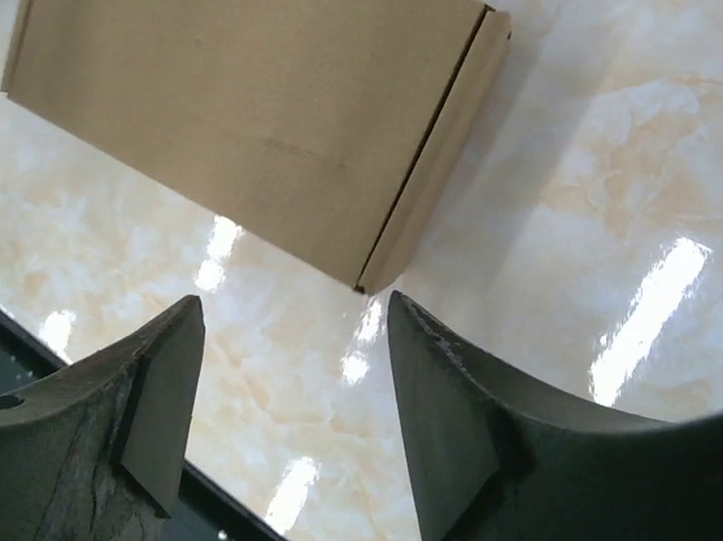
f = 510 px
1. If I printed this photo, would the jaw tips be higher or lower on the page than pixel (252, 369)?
In the photo, the jaw tips appear higher than pixel (252, 369).
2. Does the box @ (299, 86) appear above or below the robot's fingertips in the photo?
In the photo, the box @ (299, 86) is above the robot's fingertips.
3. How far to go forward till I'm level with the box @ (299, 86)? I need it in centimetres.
6.0 cm in the pointing direction.
